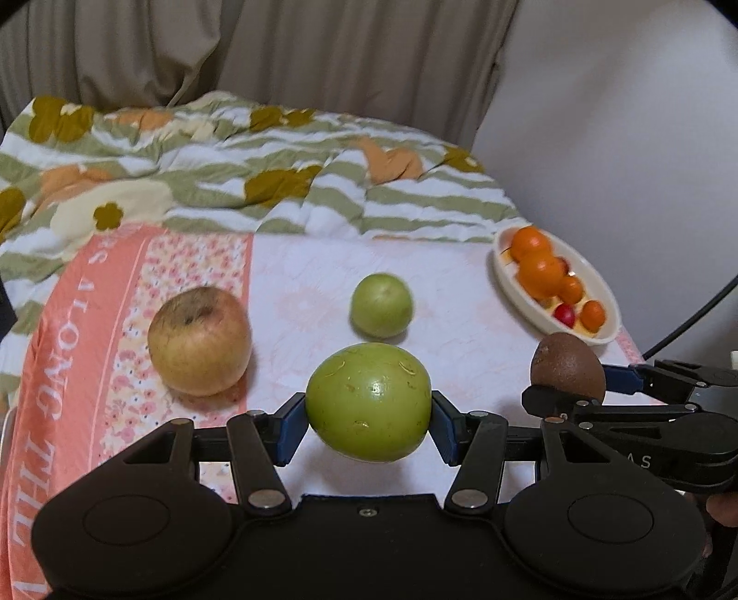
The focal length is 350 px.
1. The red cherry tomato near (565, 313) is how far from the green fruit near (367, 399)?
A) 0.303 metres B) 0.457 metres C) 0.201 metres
A)
